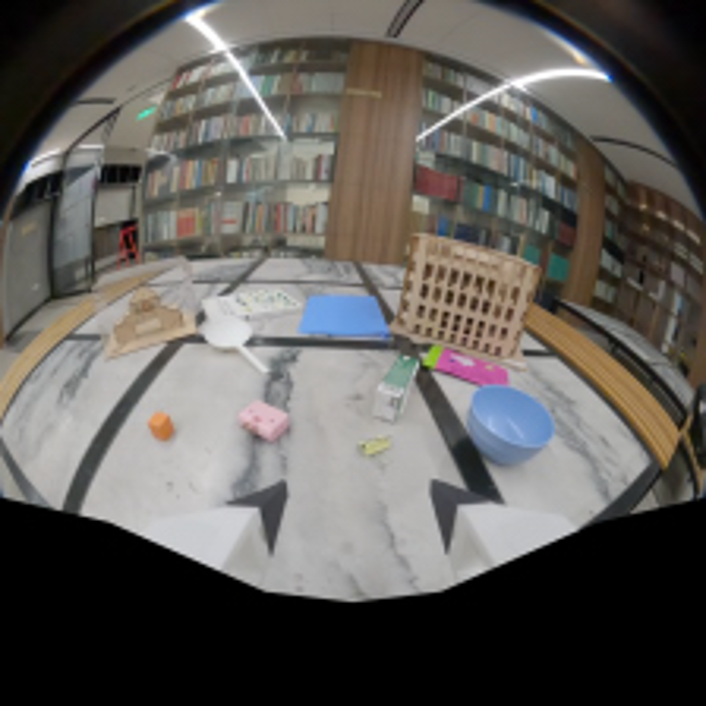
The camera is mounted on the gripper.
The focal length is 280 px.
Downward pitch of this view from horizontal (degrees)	28°
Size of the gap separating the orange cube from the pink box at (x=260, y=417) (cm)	11 cm
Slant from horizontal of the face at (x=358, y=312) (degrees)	3°
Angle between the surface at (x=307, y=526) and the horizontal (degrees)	0°
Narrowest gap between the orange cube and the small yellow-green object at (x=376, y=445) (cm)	27 cm
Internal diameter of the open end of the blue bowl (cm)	14 cm
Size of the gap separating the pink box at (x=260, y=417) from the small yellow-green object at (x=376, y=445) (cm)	11 cm
